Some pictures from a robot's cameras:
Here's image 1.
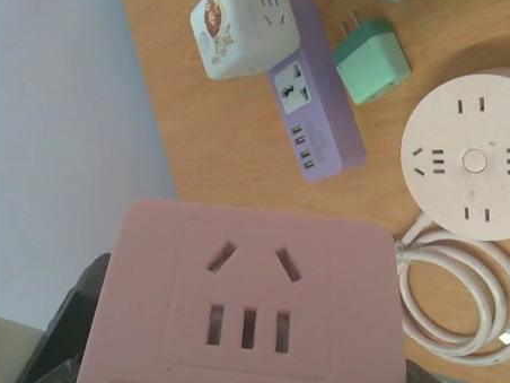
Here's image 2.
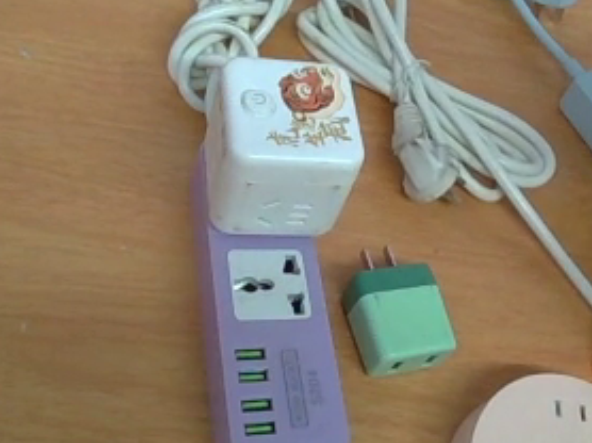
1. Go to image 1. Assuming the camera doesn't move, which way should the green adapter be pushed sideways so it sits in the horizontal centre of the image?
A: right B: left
B
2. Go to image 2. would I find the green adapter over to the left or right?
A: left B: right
B
